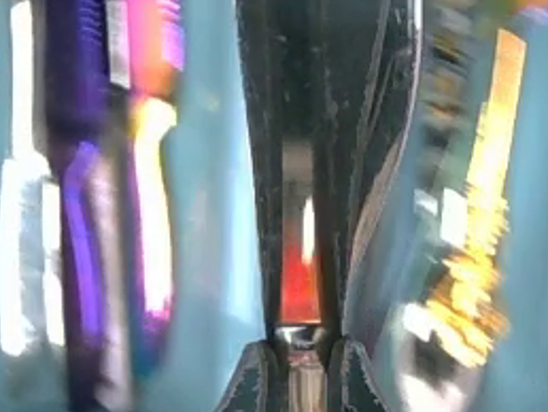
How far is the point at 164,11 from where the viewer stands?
27.6 centimetres

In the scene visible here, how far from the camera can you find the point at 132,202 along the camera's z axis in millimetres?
296

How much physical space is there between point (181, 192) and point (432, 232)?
0.09 meters

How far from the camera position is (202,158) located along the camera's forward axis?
0.29m

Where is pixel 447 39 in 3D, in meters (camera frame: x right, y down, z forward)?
(0.057, -0.054, 0.272)

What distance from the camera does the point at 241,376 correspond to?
122mm

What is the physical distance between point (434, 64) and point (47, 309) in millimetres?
164

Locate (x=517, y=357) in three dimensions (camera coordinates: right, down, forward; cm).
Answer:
(9.2, 5.8, 30.9)

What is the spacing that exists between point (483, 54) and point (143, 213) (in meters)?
0.13

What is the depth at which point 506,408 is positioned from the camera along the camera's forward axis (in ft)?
1.03

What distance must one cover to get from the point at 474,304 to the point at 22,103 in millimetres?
173

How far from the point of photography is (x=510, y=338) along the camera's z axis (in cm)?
30.6

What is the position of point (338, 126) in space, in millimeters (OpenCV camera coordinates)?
(10, -12, 131)

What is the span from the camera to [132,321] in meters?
0.31

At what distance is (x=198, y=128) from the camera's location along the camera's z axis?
0.29 metres

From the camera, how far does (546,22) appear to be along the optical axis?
27.2 cm
